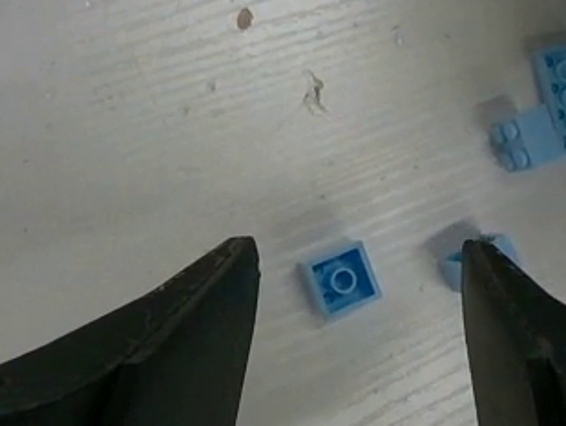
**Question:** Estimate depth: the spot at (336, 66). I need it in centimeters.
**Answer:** 19.5 centimeters

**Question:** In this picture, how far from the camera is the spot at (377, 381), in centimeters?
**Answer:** 19.3 centimeters

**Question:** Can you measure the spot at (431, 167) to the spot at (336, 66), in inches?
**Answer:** 1.5 inches

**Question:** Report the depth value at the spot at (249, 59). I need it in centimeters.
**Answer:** 19.2 centimeters

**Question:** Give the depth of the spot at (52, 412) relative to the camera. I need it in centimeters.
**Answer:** 6.7 centimeters

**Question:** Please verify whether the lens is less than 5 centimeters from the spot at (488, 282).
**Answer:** no

